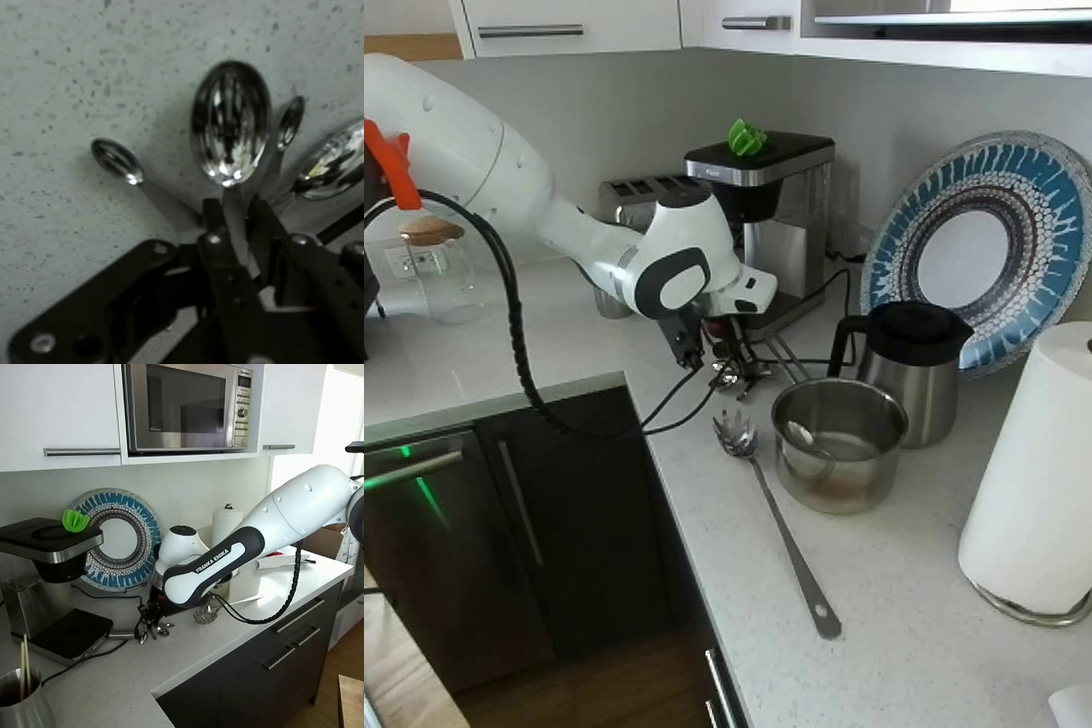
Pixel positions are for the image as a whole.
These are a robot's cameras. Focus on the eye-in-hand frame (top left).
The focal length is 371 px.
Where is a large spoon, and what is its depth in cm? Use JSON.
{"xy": [230, 121], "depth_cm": 13.5}
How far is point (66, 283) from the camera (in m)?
0.192
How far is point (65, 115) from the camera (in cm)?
13.7
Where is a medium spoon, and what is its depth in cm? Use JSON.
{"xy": [344, 157], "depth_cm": 15.3}
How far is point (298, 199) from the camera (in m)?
0.171
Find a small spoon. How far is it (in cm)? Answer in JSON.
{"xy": [116, 160], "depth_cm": 14.4}
